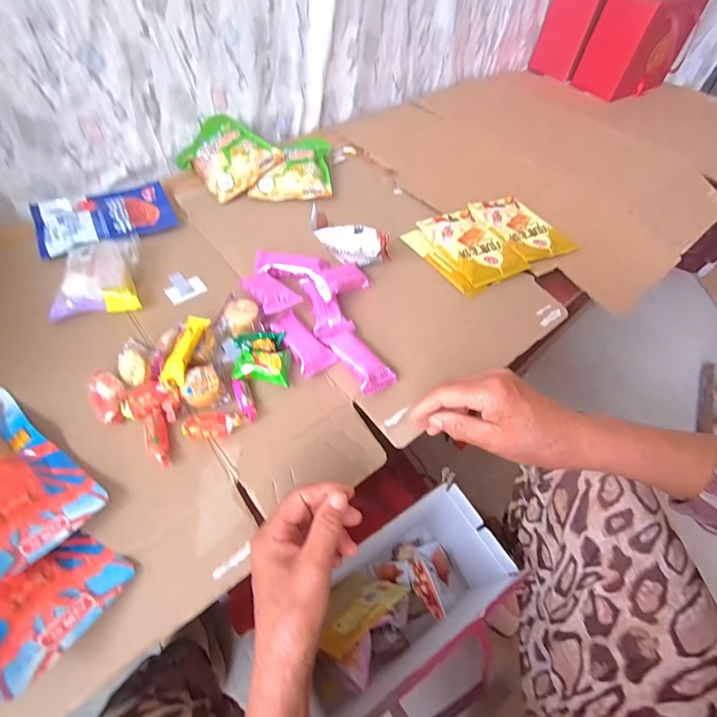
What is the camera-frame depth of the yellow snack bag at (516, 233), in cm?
62.9
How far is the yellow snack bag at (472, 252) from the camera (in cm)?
58.9
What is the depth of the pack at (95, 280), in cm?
49.1
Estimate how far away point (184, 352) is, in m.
0.417
